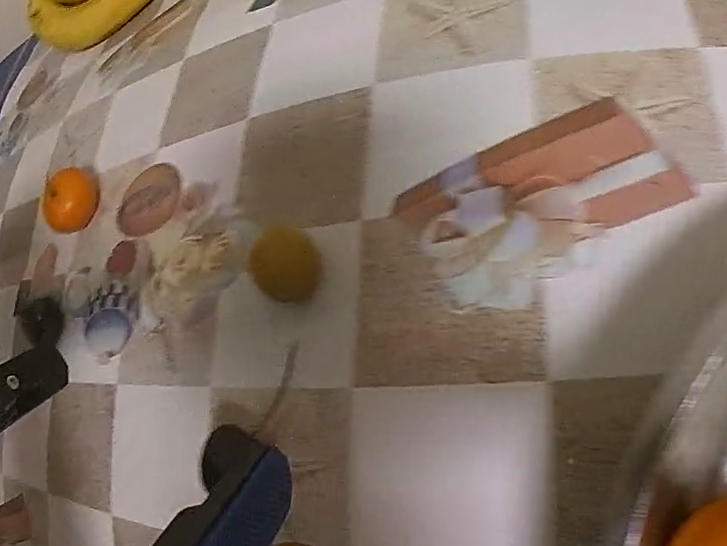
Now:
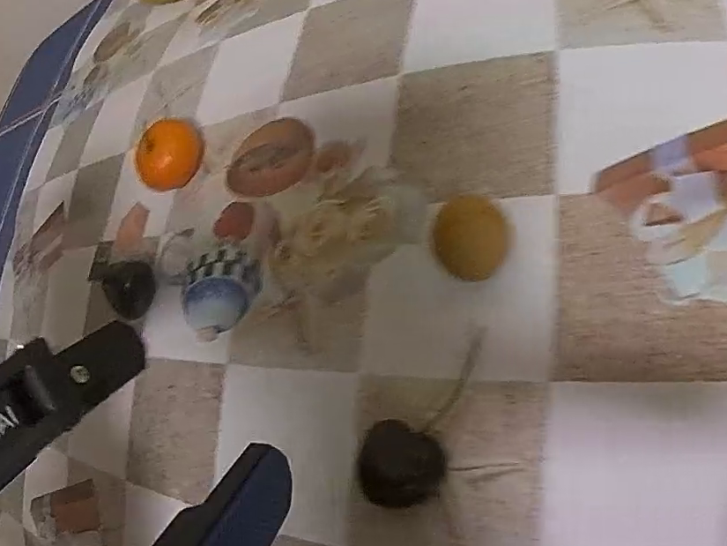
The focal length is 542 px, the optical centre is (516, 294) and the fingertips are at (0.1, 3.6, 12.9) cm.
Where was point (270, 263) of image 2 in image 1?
[146, 294]
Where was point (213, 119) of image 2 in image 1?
[108, 165]
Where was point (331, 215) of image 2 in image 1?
[191, 250]
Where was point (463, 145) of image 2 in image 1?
[292, 179]
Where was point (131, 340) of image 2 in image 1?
[54, 357]
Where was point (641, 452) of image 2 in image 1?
[429, 450]
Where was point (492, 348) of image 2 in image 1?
[305, 360]
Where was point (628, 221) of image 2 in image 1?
[419, 240]
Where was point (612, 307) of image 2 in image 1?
[404, 319]
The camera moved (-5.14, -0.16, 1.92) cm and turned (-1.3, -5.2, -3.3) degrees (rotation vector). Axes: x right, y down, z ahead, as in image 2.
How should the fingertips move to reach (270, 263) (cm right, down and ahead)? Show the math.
Same point in image 1: (146, 294)
Lens distortion: too large to triangulate
Estimated depth: about 20.4 cm
Right of the camera: about -10.0 cm
Down from the camera: about -1.3 cm
From the fingertips = (right, down, depth) - fingertips = (-10.0, -1.3, 20.4) - (0.1, 3.6, 12.9) = (-10.1, -4.9, 7.5) cm
Between the fingers? no
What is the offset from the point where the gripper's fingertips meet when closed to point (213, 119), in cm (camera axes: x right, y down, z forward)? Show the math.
Same point in image 1: (108, 165)
Lens distortion: too large to triangulate
Estimated depth: about 24.3 cm
Right of the camera: about -15.9 cm
Down from the camera: about -9.2 cm
From the fingertips = (right, down, depth) - fingertips = (-15.9, -9.2, 24.3) - (0.1, 3.6, 12.9) = (-16.0, -12.8, 11.4) cm
Between the fingers? no
